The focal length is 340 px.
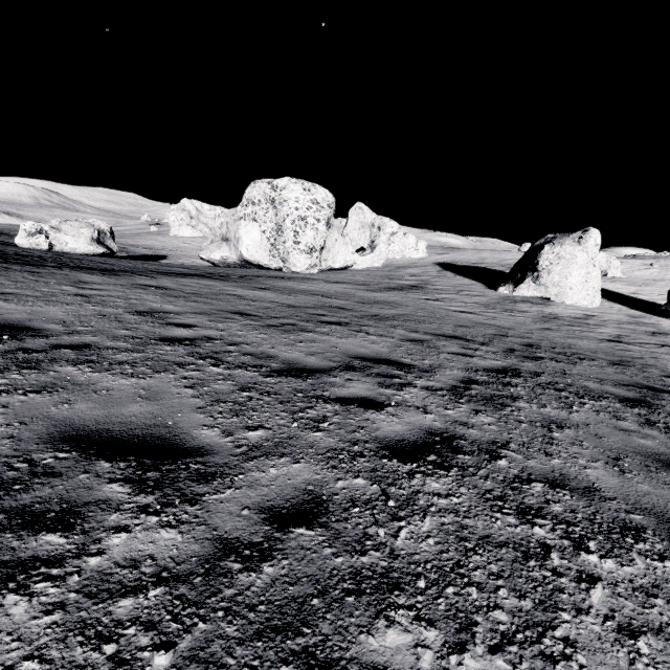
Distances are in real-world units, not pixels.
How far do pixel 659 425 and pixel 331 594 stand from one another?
5.63m

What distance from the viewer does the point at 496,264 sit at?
36250 mm

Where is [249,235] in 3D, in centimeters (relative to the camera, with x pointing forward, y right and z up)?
(2662, -678, 795)

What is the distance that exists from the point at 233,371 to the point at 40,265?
1194cm

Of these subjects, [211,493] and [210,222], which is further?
[210,222]

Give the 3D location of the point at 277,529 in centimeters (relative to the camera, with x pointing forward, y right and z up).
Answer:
(202, -34, -117)

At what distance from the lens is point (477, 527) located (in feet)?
7.49

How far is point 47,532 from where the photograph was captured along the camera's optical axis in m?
1.79

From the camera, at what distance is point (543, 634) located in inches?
64.1

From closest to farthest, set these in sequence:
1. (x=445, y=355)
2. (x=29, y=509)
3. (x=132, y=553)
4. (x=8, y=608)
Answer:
1. (x=8, y=608)
2. (x=132, y=553)
3. (x=29, y=509)
4. (x=445, y=355)

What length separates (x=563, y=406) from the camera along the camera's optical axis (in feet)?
16.4

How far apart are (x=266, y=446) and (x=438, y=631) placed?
1.73 meters

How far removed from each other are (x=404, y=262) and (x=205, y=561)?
4090 centimetres

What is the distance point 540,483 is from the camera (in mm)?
2920

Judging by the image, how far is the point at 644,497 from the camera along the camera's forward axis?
2930 millimetres

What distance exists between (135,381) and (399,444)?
293cm

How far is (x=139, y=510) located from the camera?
2.01 m

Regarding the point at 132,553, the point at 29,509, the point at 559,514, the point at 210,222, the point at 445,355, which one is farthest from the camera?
the point at 210,222

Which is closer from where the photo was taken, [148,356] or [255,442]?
[255,442]

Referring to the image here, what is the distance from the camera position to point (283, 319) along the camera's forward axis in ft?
27.0

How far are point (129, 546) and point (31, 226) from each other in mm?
29021

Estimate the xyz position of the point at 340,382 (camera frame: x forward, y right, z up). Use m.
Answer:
(4.61, 0.08, -0.66)

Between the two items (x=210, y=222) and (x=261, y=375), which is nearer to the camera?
(x=261, y=375)
